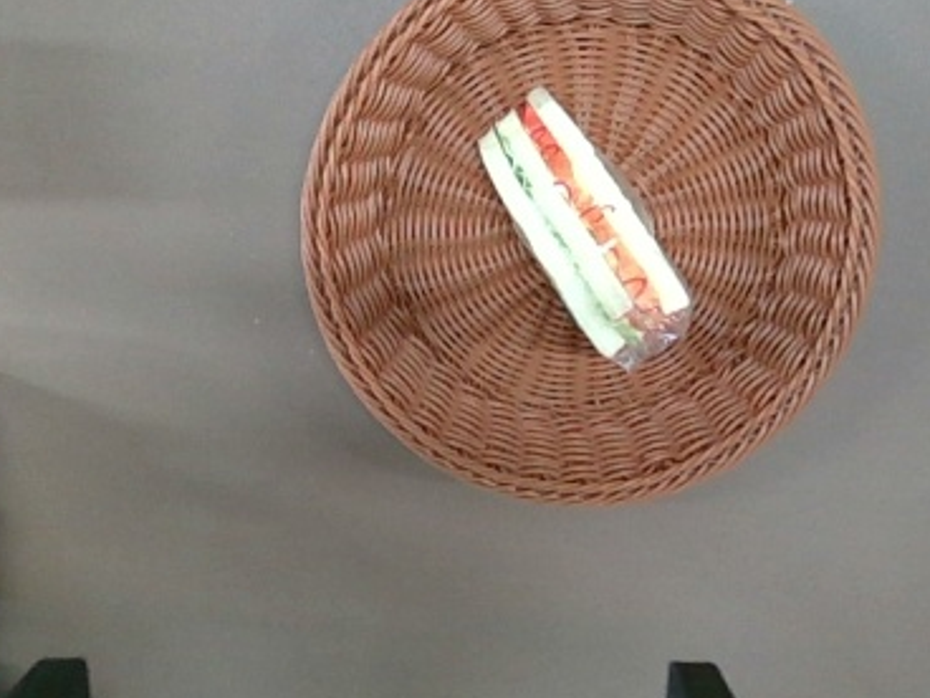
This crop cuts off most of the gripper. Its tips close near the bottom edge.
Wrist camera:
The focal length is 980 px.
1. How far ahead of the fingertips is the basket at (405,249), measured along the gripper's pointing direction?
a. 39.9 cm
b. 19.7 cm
a. 39.9 cm
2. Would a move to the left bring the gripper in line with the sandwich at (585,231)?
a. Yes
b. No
b. No
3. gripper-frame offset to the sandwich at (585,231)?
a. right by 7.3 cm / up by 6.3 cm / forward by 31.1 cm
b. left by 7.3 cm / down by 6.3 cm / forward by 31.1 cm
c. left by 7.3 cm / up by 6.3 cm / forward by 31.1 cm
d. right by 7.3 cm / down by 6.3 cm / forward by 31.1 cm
a. right by 7.3 cm / up by 6.3 cm / forward by 31.1 cm
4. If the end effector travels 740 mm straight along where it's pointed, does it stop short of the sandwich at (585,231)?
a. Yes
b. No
b. No
